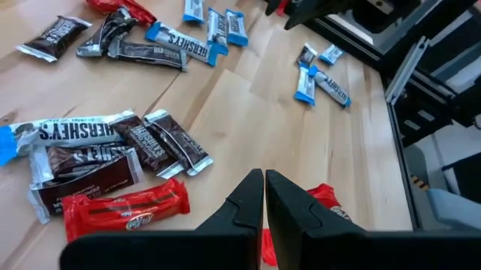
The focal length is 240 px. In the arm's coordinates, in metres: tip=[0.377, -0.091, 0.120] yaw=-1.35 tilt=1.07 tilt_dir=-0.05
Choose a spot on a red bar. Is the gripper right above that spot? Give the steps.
Red bar: pixel (125, 208)
Going straight down, the gripper lands at: (188, 244)
Gap right in the picture ≈ -0.053 m
Gap up in the picture ≈ 0.014 m
Picture right, in the arm's axes = (cos(yaw), sin(yaw)) = (cos(-1.35), sin(-1.35)) = (0.219, -0.976)
Picture up, in the arm's axes = (-sin(yaw), cos(yaw)) = (0.976, 0.219)
Move = gap right × picture right + gap up × picture up = -0.053 × (0.219, -0.976) + 0.014 × (0.976, 0.219) = (0.002, 0.055) m
New position = tip + move = (0.377, -0.091) + (0.002, 0.055) = (0.379, -0.036) m
Distance to move = √(0.002² + 0.055²) = 0.055 m
Lined up (within 0.02 m)? 0.055 ≥ 0.02, so no
